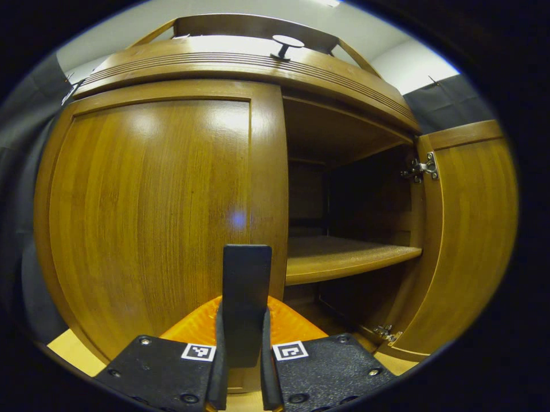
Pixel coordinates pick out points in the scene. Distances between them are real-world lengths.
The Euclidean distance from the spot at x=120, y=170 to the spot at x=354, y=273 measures 26.3 centimeters.
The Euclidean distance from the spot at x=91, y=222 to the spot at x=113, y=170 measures 5.6 centimeters.
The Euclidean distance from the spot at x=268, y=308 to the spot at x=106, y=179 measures 17.4 centimeters.
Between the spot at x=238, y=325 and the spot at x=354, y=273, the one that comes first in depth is the spot at x=238, y=325.
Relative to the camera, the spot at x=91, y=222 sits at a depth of 9.5 centimeters.
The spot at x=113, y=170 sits 10.6 centimeters from the camera.
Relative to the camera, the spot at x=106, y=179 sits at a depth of 10.3 centimeters.
